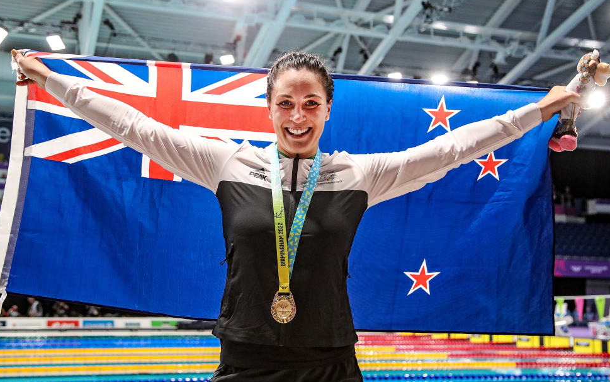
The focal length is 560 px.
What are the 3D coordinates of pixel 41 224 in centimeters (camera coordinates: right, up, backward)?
(-151, -19, -321)

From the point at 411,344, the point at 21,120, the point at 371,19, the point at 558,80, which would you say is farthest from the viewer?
the point at 558,80

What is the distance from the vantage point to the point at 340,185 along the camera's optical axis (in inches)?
69.3

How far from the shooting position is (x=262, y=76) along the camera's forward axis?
340 cm

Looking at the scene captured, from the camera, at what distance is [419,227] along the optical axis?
10.9ft

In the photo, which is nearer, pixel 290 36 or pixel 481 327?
pixel 481 327

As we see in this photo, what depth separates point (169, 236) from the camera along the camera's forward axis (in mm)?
3224

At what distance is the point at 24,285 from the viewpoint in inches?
124

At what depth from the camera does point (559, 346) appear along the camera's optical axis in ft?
37.3

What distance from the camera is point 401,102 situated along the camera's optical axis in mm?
3417

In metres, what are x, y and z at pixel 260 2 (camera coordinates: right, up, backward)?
(-0.96, 4.08, -12.17)

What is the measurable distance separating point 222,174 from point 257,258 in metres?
0.32

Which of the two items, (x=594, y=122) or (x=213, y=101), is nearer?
(x=213, y=101)

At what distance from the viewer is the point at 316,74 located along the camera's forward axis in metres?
1.79

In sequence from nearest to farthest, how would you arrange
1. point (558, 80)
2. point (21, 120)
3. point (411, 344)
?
point (21, 120) → point (411, 344) → point (558, 80)

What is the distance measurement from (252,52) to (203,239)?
11.3 metres

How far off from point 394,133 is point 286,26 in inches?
442

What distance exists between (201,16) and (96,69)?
9549 millimetres

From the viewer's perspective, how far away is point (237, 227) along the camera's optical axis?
164cm

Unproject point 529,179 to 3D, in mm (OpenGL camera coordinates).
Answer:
(1310, 68, -3282)

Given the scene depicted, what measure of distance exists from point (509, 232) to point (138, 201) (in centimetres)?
217

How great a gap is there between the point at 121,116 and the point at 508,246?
93.0 inches

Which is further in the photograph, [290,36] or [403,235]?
[290,36]
